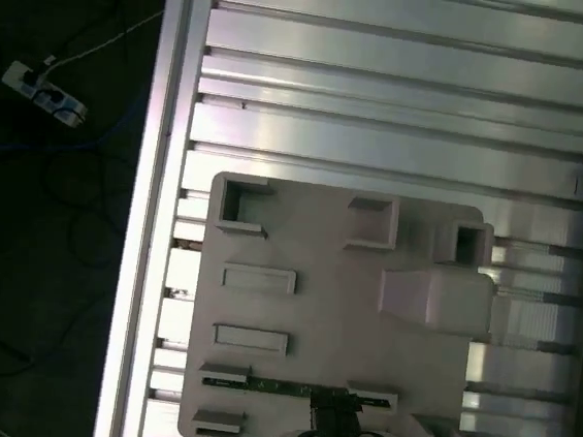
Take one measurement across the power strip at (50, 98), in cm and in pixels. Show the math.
Physical size ≈ 24.5 cm
Edge pixels: (7, 69), (83, 120)
Size in pixels = sqrt((83 - 7)^2 + (120 - 69)^2) = 92 px
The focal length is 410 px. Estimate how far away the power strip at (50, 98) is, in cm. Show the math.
Distance = focal length * physical size / size in pixels = 410 * 24.5 / 92 = 109.2 cm
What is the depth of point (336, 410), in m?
0.147
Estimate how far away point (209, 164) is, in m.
0.328
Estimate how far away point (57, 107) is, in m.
1.116
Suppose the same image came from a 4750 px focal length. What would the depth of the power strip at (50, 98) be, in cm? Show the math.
Distance = focal length * physical size / size in pixels = 4750 * 24.5 / 92 = 1264.9 cm
